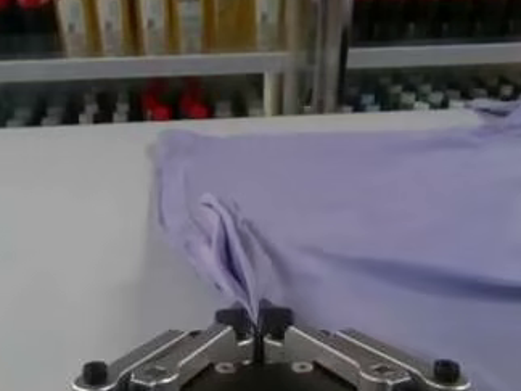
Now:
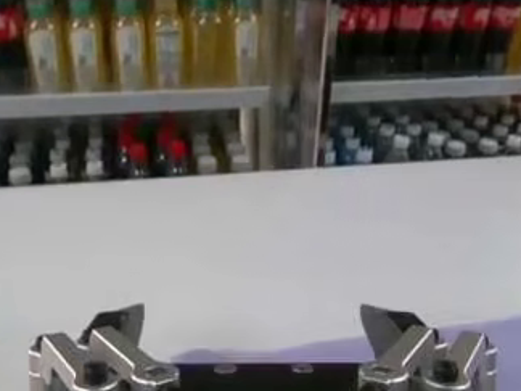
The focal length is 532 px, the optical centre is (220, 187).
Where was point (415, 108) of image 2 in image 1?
[438, 78]
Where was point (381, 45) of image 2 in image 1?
[401, 11]
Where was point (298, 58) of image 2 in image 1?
[315, 24]
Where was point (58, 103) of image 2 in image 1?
[86, 67]
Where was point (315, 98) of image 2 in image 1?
[333, 64]
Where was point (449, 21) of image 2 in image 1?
out of view
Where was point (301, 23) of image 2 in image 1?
out of view
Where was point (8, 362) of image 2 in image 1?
[20, 254]
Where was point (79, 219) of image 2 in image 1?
[90, 152]
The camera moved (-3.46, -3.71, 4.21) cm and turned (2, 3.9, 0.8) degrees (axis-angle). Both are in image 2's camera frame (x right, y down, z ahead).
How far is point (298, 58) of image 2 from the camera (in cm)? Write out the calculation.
Match in image 1: (315, 24)
Lens distortion: small
Corrected for the turn = (315, 24) rotated by (-2, -3.9, -0.8) degrees = (275, 45)
Disparity in x = 275 − 298 = -23 px
Pixels from centre = 275 − 220 = 55 px
Depth = (focal length × move right − pixels from centre × move ahead) / disparity = (532 × (-3.46) − 55 × 4.21) / (-23) = (-1840.72 − 231.55) / (-23) = -2072.27 / (-23) = 90.1 cm
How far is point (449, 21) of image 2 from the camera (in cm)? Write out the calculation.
Match in image 1: out of view, so can't triangulate
Estimated depth ≈ 104.2 cm
